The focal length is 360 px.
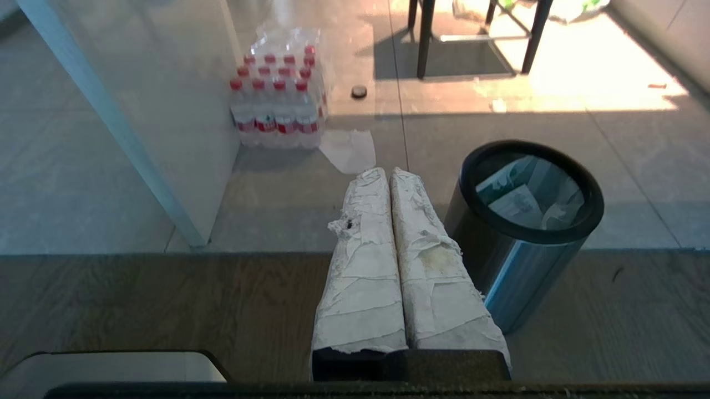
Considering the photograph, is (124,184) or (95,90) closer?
(95,90)

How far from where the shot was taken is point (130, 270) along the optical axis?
868 millimetres

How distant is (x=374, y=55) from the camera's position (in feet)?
4.94

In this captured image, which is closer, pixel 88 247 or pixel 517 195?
pixel 517 195

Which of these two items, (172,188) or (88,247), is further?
(88,247)

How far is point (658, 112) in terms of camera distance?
3.980 ft

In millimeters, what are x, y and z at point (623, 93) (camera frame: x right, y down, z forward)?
(965, -388, 1282)

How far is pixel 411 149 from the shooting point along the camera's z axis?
1114 millimetres

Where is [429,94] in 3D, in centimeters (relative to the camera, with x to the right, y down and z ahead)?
(26.6, -39.1, 131.1)

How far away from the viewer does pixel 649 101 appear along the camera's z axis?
1251 mm

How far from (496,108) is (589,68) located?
19.97 inches

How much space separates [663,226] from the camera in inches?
35.95

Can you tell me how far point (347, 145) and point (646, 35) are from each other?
4.747 ft

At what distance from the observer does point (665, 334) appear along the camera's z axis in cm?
74.5

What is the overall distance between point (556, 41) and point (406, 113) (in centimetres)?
88.0

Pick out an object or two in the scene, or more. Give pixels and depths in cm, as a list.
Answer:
- bin (527, 232): 50.5 cm

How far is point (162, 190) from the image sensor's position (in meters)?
0.74

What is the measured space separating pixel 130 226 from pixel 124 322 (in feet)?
0.93
